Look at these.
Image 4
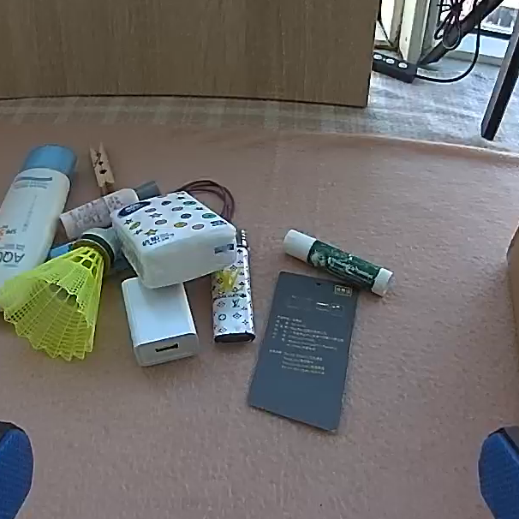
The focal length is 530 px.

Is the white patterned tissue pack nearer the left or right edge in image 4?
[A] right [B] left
[B]

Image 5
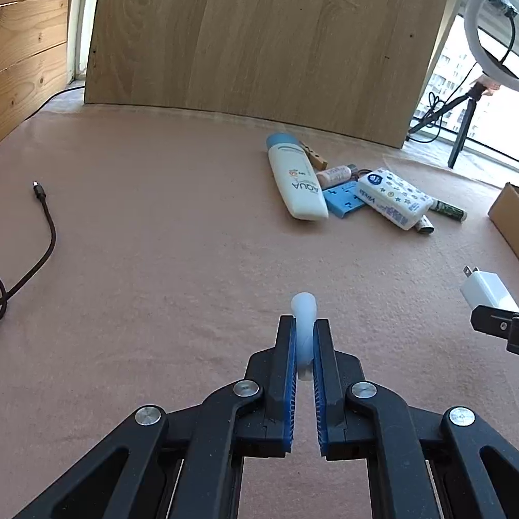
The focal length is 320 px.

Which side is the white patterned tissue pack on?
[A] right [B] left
[A]

